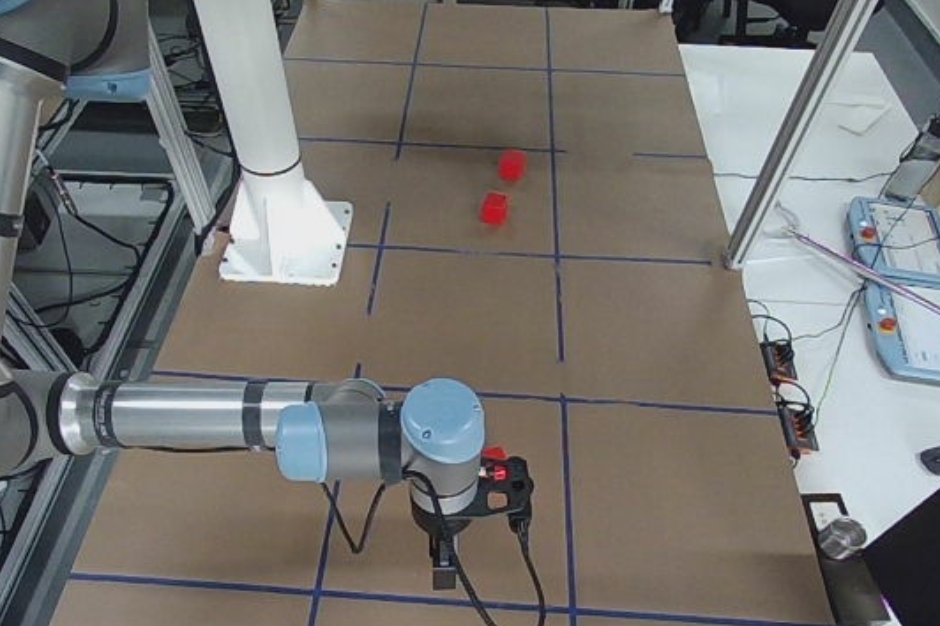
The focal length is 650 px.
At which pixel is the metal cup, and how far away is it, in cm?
(840, 538), 108.6 cm
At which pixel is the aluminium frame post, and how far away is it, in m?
(843, 27), 1.023 m
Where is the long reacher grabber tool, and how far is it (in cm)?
(831, 251), 162.0 cm
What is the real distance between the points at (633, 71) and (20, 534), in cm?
223.7
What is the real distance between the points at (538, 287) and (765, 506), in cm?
62.5
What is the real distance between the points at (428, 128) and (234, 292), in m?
0.75
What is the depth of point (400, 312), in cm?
136.8
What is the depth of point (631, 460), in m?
1.16
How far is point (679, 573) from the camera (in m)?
1.04
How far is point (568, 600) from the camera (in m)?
1.02
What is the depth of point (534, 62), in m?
1.96
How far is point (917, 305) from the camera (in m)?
1.48
